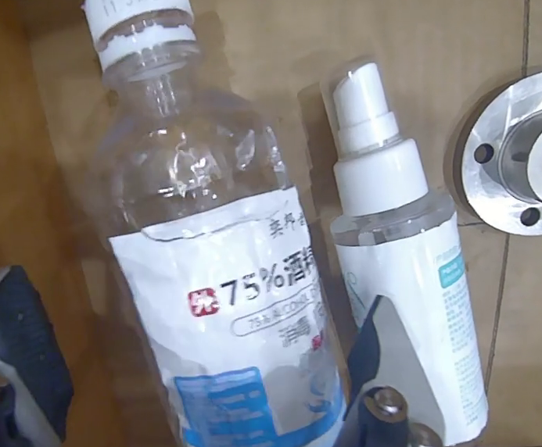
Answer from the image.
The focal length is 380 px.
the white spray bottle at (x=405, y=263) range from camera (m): 0.129
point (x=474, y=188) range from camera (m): 0.153
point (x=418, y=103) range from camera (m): 0.155
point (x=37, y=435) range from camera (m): 0.069
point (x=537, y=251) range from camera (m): 0.165
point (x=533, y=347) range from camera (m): 0.173
